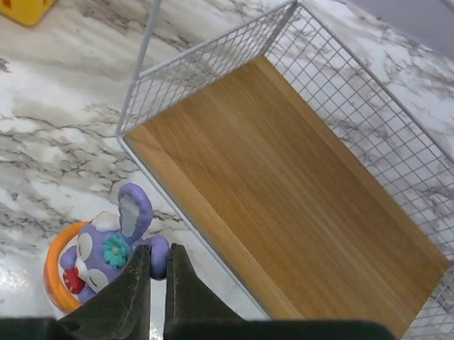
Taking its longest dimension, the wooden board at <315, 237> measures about 28.6 centimeters.
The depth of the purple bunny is 15.9 centimeters.
